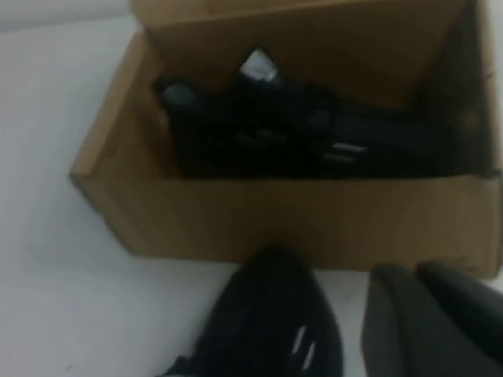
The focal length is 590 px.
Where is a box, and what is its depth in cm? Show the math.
Location: (288, 218)
Edges: (97, 116), (495, 116)
Apparent size = 495 - 97 = 398 px
True size ~ 32.0 cm
Depth = focal length * true size / apparent size = 590 * 32.0 / 398 = 47.4 cm
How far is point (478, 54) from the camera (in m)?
0.440
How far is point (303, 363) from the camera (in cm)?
41.0
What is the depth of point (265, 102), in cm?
51.5
